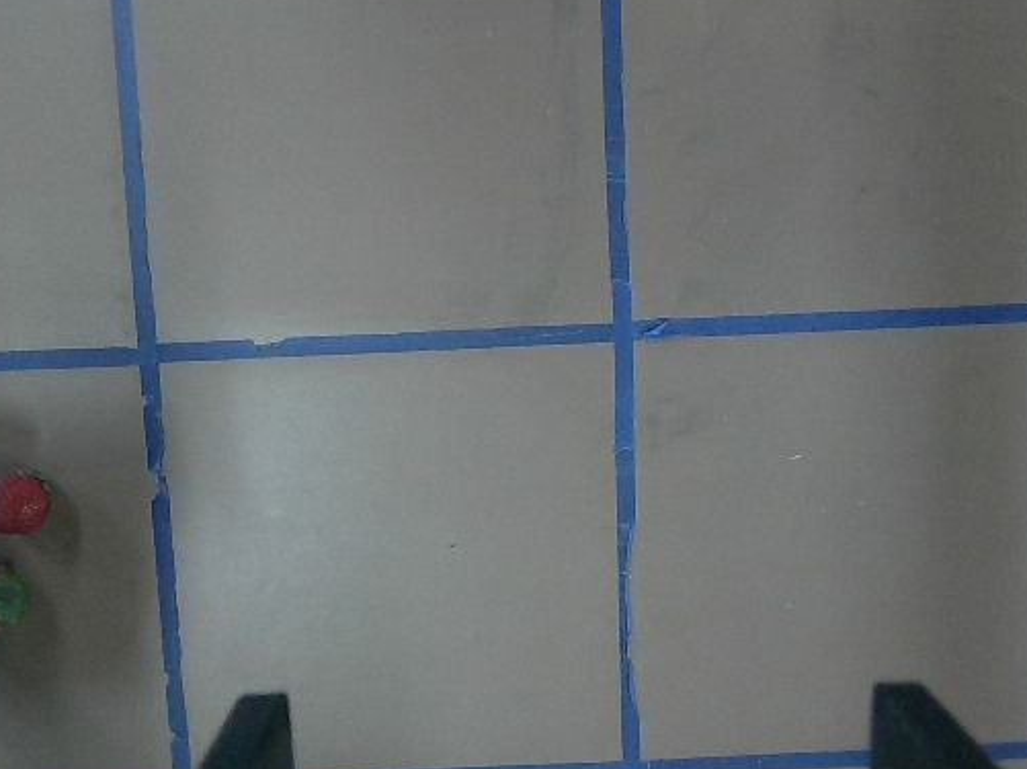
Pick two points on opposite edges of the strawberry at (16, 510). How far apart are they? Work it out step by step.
True span ≈ 3.0 cm
Opposite edges: (16, 472), (16, 534)
Span in the image = 534 − 472 = 62 px
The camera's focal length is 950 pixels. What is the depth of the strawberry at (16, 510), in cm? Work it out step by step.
Depth = focal length × true span / span in the image = 950 × 3.0 / 62 = 46.0 cm
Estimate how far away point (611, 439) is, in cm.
49.2
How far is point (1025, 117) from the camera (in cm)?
47.6
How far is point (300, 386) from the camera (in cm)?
48.9
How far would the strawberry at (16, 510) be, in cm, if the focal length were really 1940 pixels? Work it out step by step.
Depth = focal length × true span / span in the image = 1940 × 3.0 / 62 = 93.9 cm
